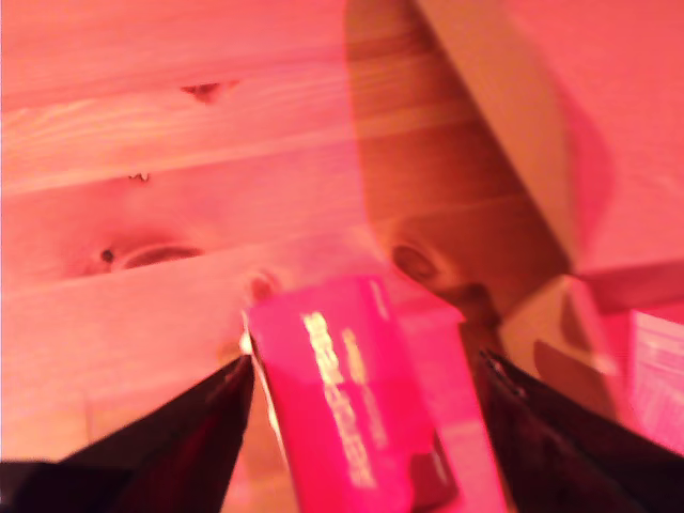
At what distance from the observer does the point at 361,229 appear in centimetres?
22.1

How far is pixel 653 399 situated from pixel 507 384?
0.131m

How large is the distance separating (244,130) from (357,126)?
0.185 ft

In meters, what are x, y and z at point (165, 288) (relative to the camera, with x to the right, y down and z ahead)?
(-0.076, 0.012, 0.205)

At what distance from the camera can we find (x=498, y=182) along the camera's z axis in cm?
23.5

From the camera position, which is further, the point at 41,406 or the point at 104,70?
the point at 104,70

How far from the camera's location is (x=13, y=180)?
22.1cm

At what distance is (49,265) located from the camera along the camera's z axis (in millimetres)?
206

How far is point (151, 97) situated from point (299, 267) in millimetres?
119

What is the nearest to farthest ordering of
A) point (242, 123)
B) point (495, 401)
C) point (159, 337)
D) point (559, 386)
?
point (495, 401), point (559, 386), point (159, 337), point (242, 123)

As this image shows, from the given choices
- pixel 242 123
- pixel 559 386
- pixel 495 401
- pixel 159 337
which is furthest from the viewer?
pixel 242 123

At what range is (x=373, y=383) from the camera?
11.8 cm

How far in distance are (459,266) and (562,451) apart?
0.137 m

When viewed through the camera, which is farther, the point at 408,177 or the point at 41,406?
the point at 408,177

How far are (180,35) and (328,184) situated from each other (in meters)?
0.121

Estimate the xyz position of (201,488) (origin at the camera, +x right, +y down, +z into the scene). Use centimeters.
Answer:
(-2.8, 4.5, 9.5)

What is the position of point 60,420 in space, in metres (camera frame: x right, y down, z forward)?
(-0.107, 0.060, 0.182)

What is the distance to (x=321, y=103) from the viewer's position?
24.8cm

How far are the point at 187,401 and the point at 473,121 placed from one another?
0.206 meters

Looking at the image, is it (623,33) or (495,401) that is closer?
(495,401)

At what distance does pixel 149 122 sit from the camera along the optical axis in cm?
23.8

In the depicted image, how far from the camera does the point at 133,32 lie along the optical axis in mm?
260

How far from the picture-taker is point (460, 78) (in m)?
0.260
